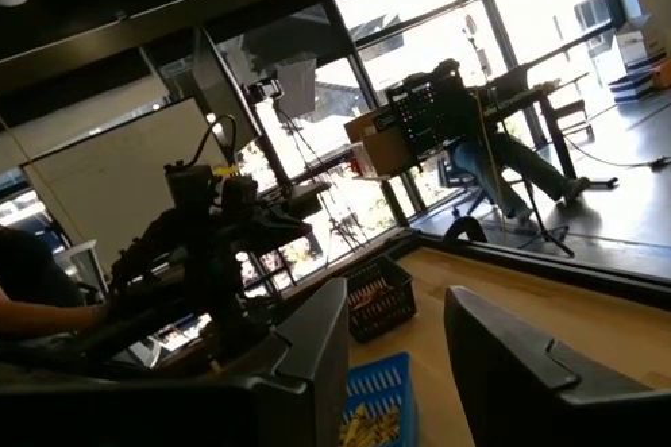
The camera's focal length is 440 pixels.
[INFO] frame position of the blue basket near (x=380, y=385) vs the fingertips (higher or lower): lower
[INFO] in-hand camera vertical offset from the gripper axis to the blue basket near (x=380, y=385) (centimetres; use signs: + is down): 21.9
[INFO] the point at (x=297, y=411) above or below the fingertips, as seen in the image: below
